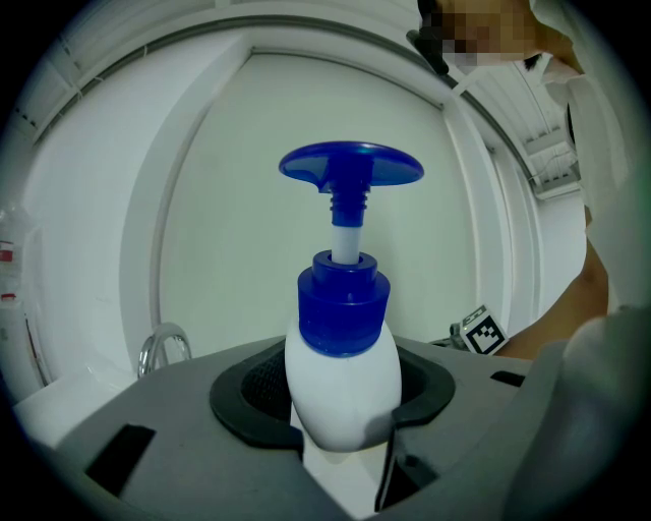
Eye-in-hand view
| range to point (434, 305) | 60 cm |
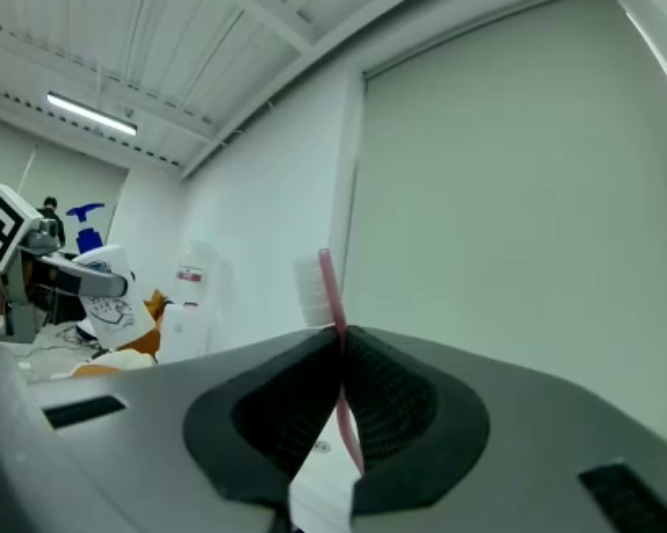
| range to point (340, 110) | 122 cm |
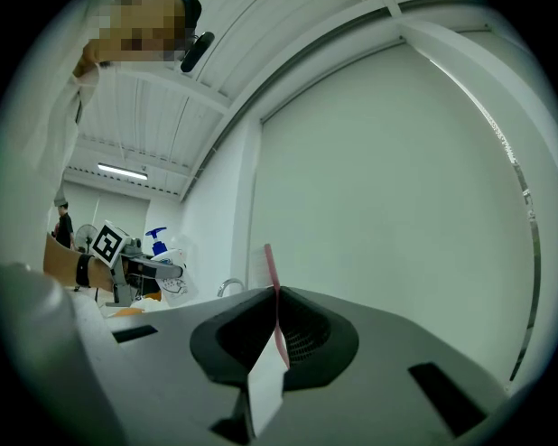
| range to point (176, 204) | 368 cm |
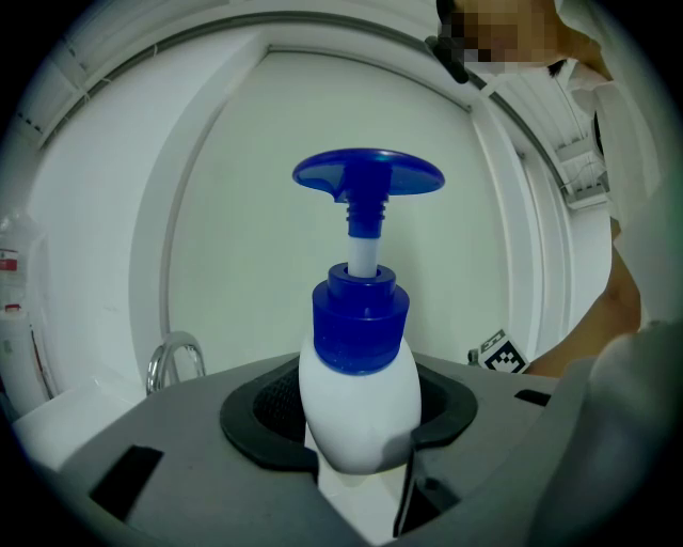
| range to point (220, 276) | 39 cm |
